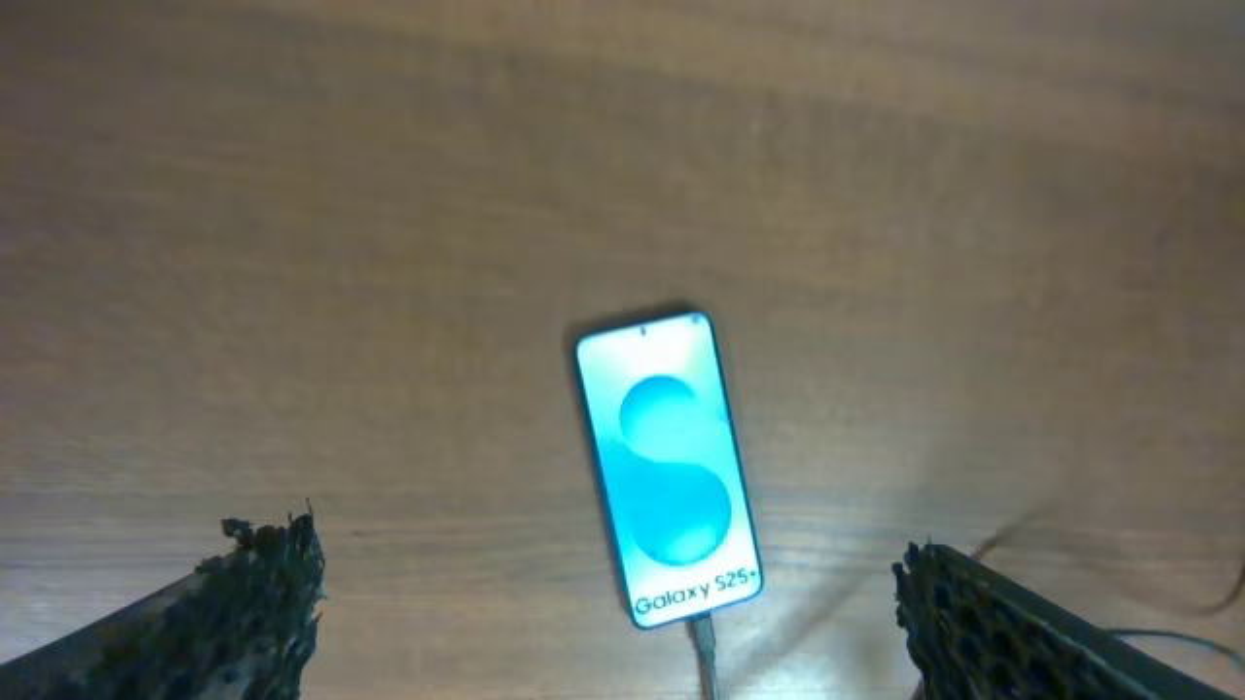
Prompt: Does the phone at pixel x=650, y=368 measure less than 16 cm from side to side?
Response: yes

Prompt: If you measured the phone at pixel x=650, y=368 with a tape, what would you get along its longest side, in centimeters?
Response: That's around 15.7 cm.

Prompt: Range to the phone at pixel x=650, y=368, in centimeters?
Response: Approximately 32.8 cm.

